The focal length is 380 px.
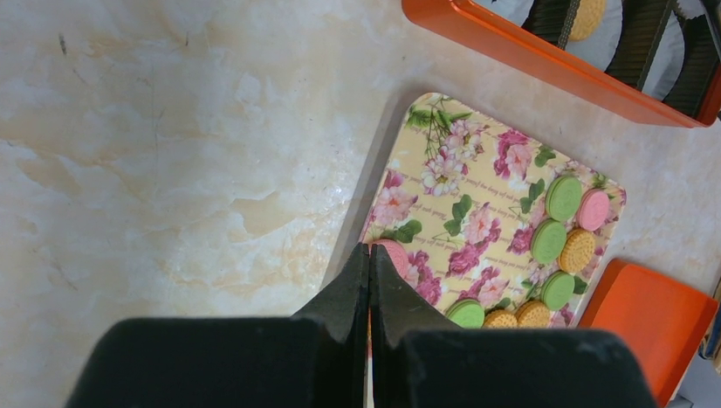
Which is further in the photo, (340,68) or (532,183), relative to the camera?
(532,183)

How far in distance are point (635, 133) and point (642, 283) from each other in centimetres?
21.8

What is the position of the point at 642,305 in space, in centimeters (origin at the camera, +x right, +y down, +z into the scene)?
(38.8, 13.9, 50.3)

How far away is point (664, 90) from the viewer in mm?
369

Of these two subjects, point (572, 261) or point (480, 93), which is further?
point (572, 261)

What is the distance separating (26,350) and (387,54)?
0.926 ft

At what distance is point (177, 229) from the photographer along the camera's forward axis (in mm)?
233

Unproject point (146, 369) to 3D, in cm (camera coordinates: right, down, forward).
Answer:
(-1.8, 1.4, 3.1)

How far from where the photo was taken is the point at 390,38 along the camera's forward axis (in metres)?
0.25

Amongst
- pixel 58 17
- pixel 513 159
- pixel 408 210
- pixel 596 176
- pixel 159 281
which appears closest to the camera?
pixel 58 17

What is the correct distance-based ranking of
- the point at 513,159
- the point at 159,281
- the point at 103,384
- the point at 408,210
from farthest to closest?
the point at 513,159 → the point at 408,210 → the point at 159,281 → the point at 103,384

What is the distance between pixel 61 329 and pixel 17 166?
97mm

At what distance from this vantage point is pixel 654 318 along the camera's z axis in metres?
0.53

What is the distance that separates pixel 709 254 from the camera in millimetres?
552

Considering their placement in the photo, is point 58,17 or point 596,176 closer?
point 58,17

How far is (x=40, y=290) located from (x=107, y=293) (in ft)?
0.10

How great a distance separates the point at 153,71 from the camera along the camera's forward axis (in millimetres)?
205

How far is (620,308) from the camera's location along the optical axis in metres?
0.48

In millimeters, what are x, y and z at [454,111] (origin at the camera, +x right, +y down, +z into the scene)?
(71, -70, 281)

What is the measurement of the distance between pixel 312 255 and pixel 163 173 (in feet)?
0.36

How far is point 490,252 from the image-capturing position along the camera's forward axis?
1.132 ft

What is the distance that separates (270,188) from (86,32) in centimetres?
12.4

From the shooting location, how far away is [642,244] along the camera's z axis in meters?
0.47
